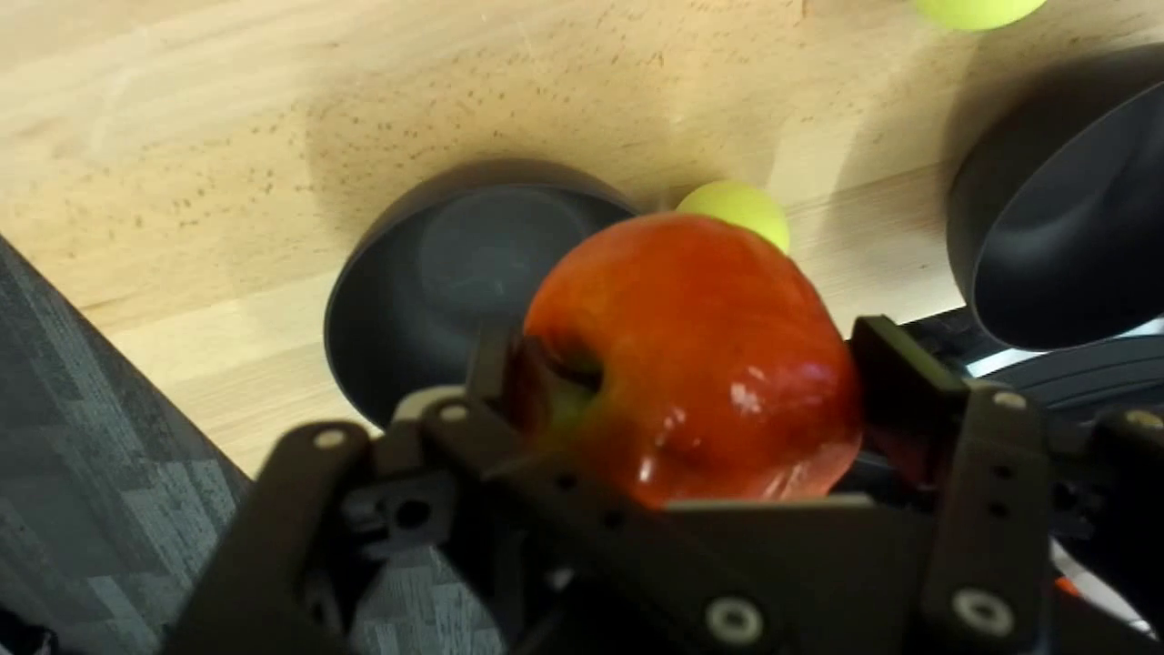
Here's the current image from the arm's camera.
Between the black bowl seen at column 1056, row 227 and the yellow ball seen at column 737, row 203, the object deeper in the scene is the black bowl.
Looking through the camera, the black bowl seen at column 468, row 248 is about 344mm away.
